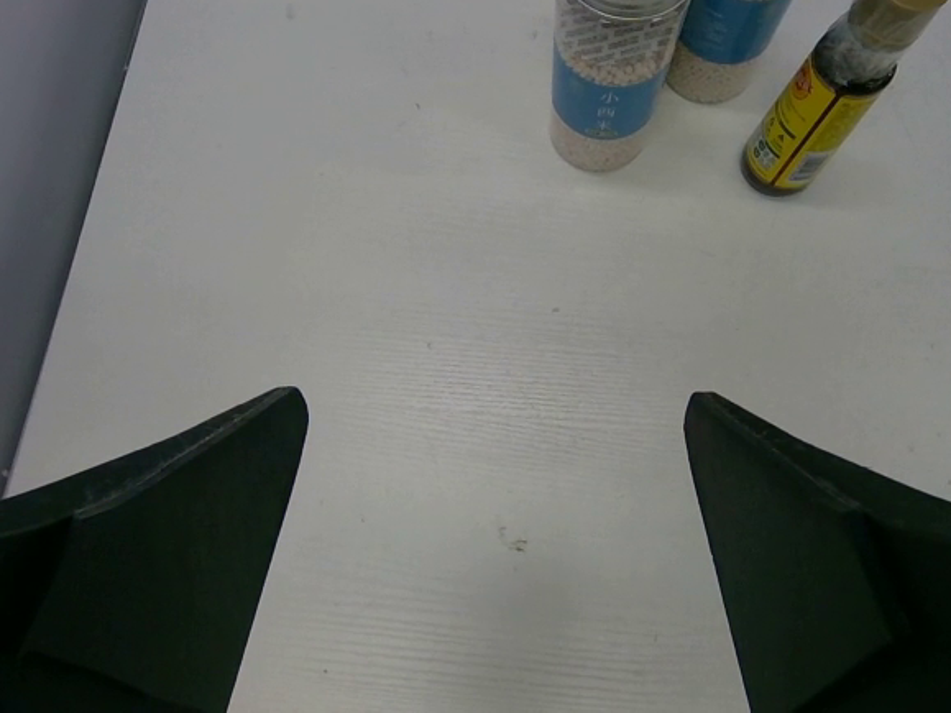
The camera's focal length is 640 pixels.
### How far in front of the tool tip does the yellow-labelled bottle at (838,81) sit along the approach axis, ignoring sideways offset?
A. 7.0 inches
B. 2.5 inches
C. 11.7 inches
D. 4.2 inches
A. 7.0 inches

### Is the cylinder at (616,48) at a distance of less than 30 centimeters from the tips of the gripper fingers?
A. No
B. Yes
B. Yes

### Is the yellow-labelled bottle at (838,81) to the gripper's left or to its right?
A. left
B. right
B. right

